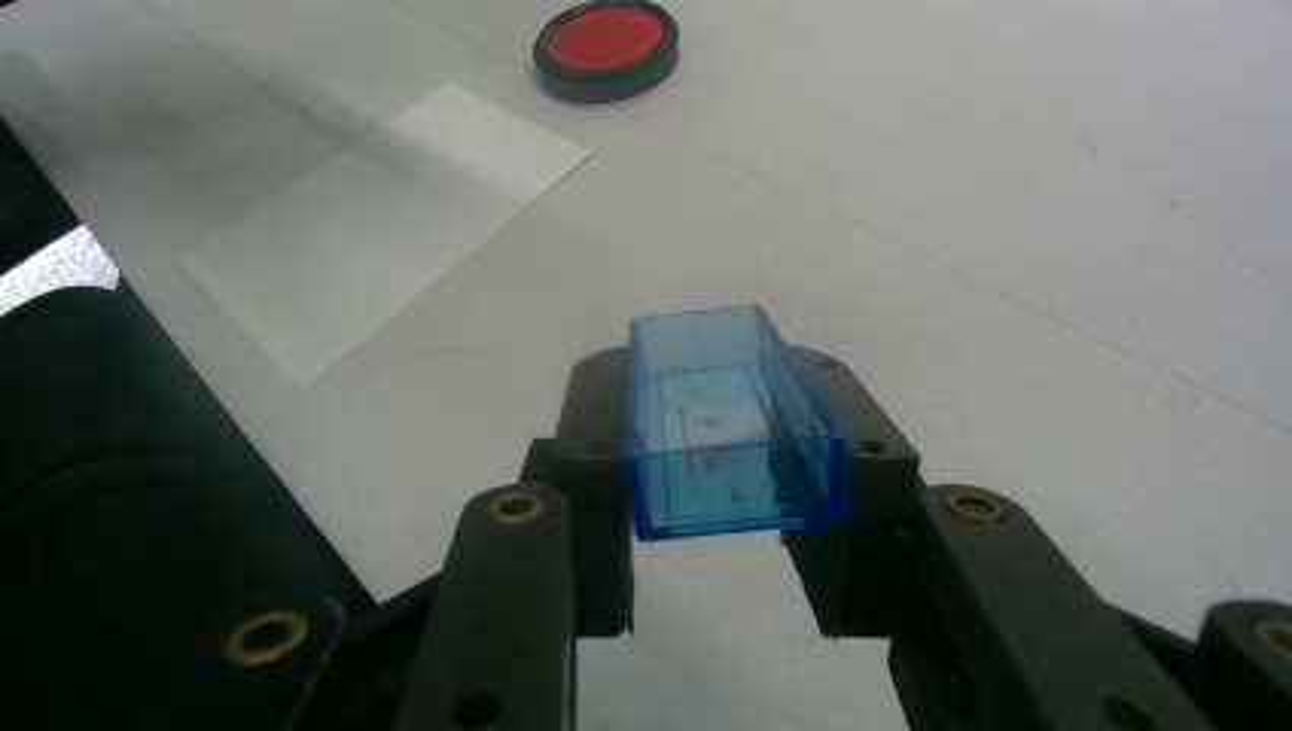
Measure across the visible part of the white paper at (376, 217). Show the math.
True size: about 14.5 cm
Endpoints: (241, 323), (511, 114)
Apparent size = sqrt((511 - 241)^2 + (323 - 114)^2) = 341 px
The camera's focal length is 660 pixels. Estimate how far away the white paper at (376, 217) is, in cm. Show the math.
Distance from the camera = focal length * true size / apparent size = 660 * 14.5 / 341 = 28.1 cm
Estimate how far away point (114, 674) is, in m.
0.18
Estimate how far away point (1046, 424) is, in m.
0.19
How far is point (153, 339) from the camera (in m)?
0.26
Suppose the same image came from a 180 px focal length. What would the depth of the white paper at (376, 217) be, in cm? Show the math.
Distance from the camera = focal length * true size / apparent size = 180 * 14.5 / 341 = 7.7 cm
